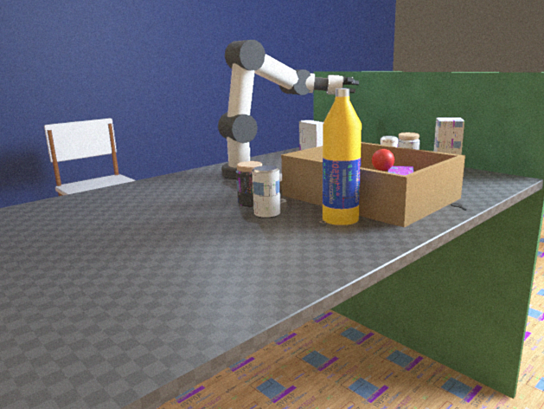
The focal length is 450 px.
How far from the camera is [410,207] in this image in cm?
104.2

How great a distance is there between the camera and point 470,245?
162.5 cm

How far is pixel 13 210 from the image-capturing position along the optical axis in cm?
126.4

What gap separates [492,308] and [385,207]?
849 millimetres

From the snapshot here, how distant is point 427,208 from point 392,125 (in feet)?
2.409

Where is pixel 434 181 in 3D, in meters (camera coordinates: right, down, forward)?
(0.402, -0.057, 1.103)

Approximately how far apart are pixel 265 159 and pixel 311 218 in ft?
2.406

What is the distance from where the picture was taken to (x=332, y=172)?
3.409ft

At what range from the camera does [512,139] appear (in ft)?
4.697

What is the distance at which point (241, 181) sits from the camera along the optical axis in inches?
47.45

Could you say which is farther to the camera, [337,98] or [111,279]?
[337,98]

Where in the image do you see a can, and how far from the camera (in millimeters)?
[266, 191], 1108 millimeters

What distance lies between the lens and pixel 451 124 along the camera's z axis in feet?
4.119

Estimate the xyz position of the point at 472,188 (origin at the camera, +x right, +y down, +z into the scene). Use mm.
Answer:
(597, -48, 1322)

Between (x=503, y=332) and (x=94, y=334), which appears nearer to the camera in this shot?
(x=94, y=334)

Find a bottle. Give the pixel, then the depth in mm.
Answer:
(341, 162), 1024 mm

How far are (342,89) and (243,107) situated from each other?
0.534m

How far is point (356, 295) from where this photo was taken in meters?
2.117

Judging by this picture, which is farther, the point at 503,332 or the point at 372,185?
the point at 503,332
